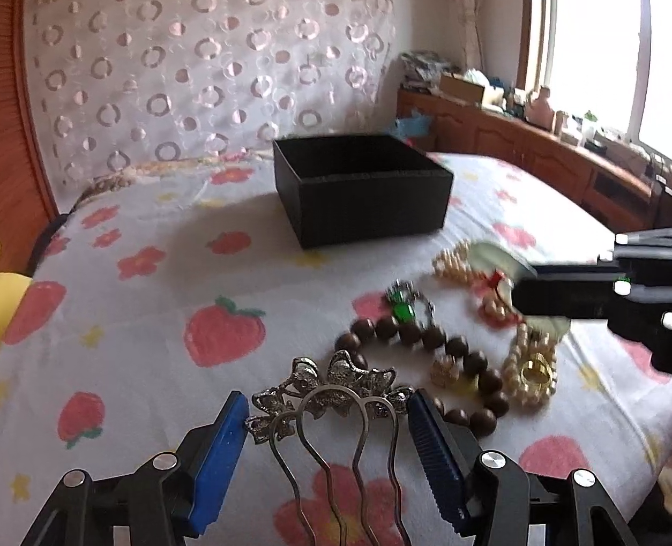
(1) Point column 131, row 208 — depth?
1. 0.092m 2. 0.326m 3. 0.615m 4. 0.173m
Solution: 2. 0.326m
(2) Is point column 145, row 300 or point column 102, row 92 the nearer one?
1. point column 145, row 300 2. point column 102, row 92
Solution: 1. point column 145, row 300
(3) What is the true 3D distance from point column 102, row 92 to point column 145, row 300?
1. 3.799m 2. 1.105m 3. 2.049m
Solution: 3. 2.049m
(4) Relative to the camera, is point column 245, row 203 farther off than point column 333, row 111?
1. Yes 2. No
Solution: 2. No
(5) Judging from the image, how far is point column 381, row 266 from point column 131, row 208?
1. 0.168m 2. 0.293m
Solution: 2. 0.293m
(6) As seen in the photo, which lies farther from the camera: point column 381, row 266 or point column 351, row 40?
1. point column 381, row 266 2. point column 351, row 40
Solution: 2. point column 351, row 40
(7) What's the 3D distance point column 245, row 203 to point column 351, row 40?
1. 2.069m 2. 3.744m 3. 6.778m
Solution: 1. 2.069m
